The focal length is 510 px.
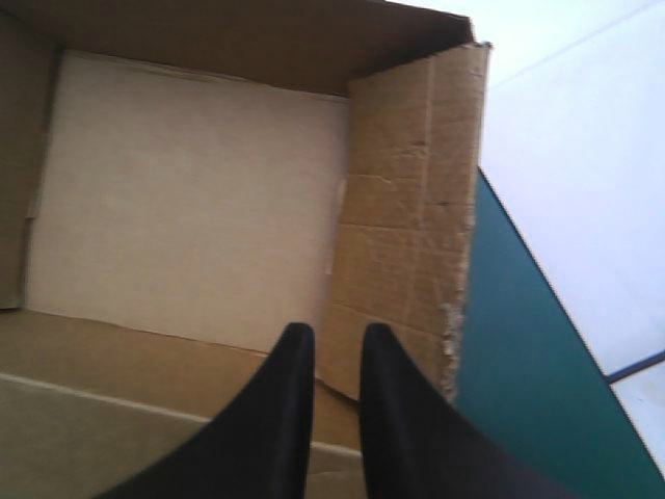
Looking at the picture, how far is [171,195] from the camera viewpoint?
0.34 m

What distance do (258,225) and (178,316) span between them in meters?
0.08

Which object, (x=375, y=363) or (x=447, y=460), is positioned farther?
(x=375, y=363)

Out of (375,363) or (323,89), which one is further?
(323,89)

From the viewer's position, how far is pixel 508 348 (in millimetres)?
325

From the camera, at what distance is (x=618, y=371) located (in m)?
0.33

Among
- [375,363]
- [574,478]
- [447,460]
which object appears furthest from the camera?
[574,478]

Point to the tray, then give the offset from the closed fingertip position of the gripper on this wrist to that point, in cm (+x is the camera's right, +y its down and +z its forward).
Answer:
[188,199], offset (-9.6, -5.0, 21.7)

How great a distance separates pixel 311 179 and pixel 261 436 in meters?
0.27

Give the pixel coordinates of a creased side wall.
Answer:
[410, 208]

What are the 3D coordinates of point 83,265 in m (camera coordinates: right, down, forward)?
(-0.163, 0.027, 0.341)

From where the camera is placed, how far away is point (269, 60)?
0.30 metres

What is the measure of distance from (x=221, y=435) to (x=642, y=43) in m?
0.38

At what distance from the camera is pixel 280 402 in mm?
83

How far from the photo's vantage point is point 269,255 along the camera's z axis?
332 millimetres

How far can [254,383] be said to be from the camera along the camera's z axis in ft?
0.29

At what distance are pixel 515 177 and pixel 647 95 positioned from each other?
101 millimetres

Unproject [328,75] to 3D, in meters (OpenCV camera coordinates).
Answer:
(-0.002, -0.088, 0.300)

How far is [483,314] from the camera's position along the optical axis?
32.8 centimetres
